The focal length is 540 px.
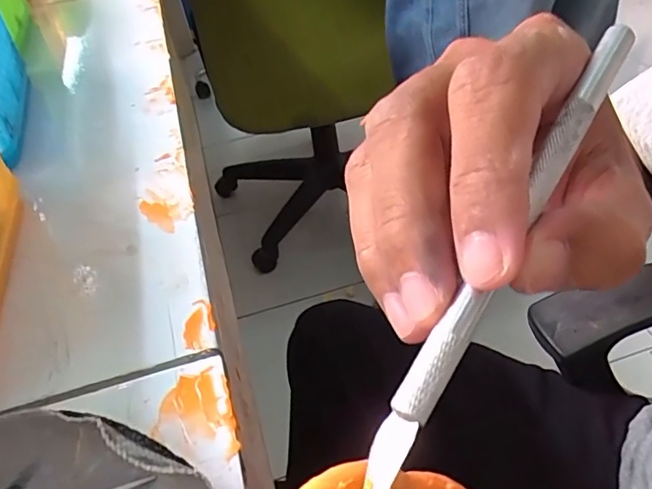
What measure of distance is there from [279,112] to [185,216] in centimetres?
89.2

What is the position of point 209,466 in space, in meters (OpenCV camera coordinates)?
(-0.029, 0.055, 0.132)

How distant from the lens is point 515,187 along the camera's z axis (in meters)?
0.107

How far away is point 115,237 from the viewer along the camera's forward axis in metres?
0.208

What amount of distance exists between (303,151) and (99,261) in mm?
1595

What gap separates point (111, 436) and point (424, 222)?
8.2 centimetres

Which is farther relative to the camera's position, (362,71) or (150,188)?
(362,71)

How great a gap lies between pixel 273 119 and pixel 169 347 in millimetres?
962

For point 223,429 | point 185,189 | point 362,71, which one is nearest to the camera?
point 223,429

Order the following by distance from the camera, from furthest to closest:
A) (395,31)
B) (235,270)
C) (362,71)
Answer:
(235,270)
(362,71)
(395,31)

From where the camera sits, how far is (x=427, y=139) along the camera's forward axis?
12.3 cm

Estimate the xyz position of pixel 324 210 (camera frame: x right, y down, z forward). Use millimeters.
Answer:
(-2, -91, 1421)

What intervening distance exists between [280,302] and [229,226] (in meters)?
0.312

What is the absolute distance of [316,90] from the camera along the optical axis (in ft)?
3.553

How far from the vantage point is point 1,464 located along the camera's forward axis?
12.9 centimetres

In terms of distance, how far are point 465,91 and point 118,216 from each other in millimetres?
153

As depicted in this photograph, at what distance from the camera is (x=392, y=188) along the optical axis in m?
0.121

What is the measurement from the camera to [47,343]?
171 millimetres

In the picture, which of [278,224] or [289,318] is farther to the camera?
[278,224]

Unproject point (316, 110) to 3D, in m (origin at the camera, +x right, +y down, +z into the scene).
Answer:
(-0.018, -0.278, 1.118)

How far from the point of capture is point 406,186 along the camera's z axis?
4.72 inches

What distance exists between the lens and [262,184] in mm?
1565

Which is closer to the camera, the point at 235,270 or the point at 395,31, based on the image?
the point at 395,31
